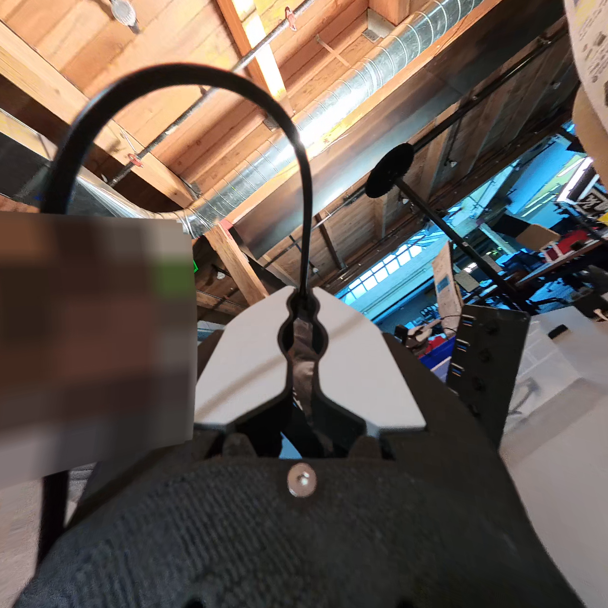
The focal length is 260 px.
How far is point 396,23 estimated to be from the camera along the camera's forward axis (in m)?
2.23

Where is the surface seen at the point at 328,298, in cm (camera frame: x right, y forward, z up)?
(1.1, 11.7, 0.2)

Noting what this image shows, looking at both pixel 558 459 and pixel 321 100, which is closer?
pixel 558 459

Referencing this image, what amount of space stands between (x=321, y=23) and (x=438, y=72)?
1191 mm

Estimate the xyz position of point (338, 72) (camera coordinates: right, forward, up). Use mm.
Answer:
(340, 2502, 2272)

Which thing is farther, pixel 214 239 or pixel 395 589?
pixel 214 239

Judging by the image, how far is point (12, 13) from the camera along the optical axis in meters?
1.42

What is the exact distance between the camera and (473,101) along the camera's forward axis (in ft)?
12.04

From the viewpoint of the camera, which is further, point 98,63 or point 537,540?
point 98,63

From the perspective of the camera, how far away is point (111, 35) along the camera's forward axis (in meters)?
1.66

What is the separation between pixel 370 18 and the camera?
2.39 metres

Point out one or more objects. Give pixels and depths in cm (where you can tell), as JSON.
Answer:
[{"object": "black cable", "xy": [184, 75]}, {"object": "hub", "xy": [483, 365], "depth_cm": 20.4}]

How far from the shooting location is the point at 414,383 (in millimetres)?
76

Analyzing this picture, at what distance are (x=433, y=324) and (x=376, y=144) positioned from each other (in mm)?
2002

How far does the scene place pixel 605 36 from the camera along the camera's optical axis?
286mm

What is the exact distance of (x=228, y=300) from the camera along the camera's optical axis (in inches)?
196.19

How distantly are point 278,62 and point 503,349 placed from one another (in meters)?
3.06

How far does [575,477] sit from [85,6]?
2806mm
